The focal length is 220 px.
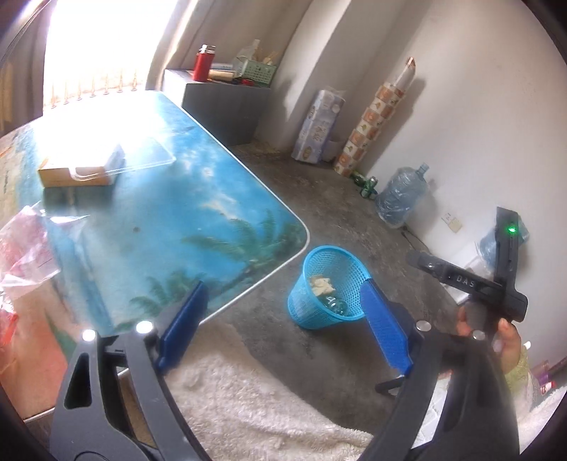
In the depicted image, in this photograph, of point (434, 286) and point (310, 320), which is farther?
point (434, 286)

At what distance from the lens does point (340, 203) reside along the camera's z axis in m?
1.327

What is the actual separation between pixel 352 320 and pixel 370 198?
1.228 meters

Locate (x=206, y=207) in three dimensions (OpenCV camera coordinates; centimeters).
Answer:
(-9.5, -2.2, 24.9)

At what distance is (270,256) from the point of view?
23.9cm

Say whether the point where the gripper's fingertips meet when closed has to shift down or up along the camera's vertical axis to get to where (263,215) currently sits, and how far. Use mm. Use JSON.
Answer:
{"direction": "up", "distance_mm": 48}

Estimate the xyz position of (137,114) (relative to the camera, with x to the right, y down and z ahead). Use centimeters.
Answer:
(-30.5, -22.9, 32.8)

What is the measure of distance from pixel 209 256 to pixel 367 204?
145.3 centimetres

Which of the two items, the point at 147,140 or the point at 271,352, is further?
the point at 271,352

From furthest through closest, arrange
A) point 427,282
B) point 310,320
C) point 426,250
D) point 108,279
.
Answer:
point 426,250
point 427,282
point 310,320
point 108,279

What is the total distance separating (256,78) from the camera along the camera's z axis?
1065mm

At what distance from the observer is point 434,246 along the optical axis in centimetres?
143.5

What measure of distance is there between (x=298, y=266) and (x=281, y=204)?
1.972 ft

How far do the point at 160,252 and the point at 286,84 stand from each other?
1404 millimetres

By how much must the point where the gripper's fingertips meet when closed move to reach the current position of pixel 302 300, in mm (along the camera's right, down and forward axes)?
(49, 180, 466)

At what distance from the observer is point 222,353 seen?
163mm

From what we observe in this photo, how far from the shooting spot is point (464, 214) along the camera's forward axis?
120.6cm

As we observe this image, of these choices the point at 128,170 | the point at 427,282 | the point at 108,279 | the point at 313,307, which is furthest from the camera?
the point at 427,282

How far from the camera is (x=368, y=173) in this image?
165.3cm

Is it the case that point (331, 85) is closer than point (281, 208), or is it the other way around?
point (281, 208)

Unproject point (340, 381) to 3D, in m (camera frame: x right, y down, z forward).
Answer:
(0.190, 0.538, 0.591)

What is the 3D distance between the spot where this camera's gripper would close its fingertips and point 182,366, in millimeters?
116

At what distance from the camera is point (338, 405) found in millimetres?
523

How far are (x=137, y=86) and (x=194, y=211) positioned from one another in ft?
7.672

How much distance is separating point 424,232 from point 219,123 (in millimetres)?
1644

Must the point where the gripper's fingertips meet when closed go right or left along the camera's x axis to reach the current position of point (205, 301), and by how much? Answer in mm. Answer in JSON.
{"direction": "left", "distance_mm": 41}

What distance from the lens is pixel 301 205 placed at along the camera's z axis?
1.152m
